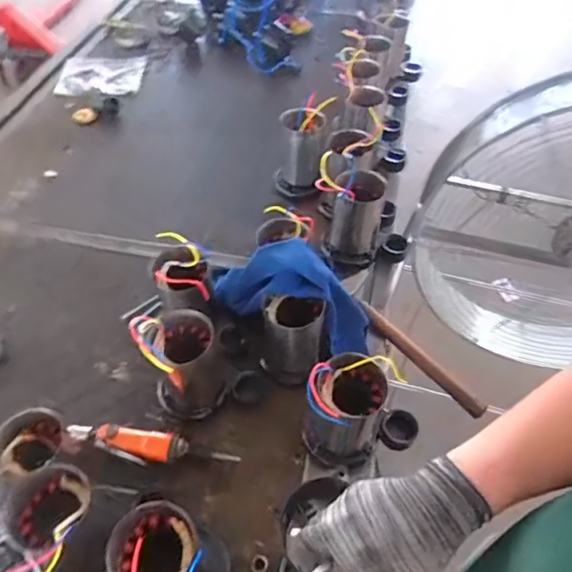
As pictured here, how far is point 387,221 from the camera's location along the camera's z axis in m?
1.023

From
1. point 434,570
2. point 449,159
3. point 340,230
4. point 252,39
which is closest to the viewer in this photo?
point 434,570

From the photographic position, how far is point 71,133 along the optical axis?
1.275 meters

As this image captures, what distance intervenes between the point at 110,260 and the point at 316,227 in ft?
1.427

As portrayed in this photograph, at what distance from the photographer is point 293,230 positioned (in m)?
0.823

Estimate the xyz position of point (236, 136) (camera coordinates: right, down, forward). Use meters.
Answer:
(-0.145, -0.442, 1.446)

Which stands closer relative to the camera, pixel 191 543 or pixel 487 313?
pixel 191 543

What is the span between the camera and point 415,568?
0.385 meters

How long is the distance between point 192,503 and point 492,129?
1.054 meters

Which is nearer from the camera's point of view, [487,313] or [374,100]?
[374,100]

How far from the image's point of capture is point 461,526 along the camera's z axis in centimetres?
39.9

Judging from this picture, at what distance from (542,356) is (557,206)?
469 millimetres

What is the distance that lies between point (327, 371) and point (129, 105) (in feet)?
3.626

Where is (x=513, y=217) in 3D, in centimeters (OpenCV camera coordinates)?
(58.5, -17.5, 125.8)

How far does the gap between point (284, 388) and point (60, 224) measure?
0.694m

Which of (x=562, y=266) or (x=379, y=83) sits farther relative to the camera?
(x=379, y=83)

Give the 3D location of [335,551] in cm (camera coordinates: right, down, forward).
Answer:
(4.1, 22.0, 39.7)

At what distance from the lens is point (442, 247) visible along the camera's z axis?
126.1 cm

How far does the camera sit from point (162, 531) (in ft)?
1.834

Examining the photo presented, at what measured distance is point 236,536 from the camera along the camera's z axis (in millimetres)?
657

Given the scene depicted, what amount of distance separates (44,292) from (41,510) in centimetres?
42.5

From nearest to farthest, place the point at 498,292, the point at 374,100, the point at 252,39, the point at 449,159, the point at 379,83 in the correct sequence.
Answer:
the point at 374,100, the point at 449,159, the point at 379,83, the point at 252,39, the point at 498,292

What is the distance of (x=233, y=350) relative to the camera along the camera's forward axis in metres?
0.849
